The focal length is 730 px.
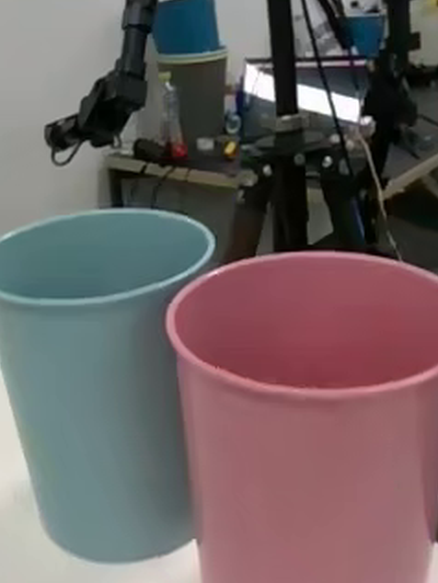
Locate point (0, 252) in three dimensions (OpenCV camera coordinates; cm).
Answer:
(-15.5, -2.7, 51.3)

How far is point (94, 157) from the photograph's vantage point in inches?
78.96

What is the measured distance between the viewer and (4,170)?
1.770 m

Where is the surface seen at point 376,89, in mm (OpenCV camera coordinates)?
(206, -264, 995)

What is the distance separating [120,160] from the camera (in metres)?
2.043

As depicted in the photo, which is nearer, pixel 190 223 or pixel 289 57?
pixel 190 223

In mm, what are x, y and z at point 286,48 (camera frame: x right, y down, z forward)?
(85, -309, 967)

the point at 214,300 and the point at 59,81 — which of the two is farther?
the point at 59,81

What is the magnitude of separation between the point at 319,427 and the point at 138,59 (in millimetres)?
700

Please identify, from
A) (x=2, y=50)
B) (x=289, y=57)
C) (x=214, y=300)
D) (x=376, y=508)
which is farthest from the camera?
(x=2, y=50)

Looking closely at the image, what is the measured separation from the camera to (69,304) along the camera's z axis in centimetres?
42.1

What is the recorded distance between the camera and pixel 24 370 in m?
0.460

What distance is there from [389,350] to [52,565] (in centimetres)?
29.3

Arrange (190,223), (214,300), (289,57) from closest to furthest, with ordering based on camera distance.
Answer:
1. (214,300)
2. (190,223)
3. (289,57)

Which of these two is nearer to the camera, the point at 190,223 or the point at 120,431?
the point at 120,431

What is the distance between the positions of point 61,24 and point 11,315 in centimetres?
155.9

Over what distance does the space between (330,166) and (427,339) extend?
1.973 feet

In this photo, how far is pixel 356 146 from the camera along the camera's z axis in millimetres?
1008

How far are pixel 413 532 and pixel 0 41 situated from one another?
160.4cm

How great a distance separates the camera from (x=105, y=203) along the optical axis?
2.077m

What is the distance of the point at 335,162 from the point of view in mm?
994

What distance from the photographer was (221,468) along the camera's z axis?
14.65 inches
